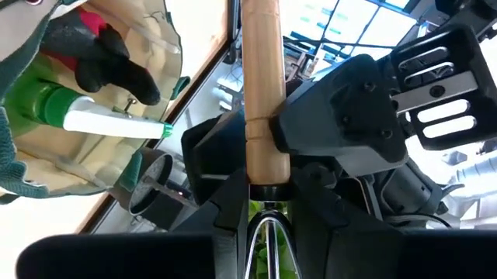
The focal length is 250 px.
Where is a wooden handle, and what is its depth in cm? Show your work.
Position in the image: (260, 77)
Opposite edges: (244, 98), (285, 96)
Size in the image = √((285 − 244)² + (98 − 96)²) = 41 px
Actual size ≈ 1.6 cm
Depth = focal length × actual size / size in the image = 250 × 1.6 / 41 = 9.8 cm
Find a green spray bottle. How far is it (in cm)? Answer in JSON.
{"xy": [85, 116], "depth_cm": 16.1}
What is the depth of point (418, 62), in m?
0.136
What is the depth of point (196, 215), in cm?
6.7
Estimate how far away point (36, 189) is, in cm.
14.6
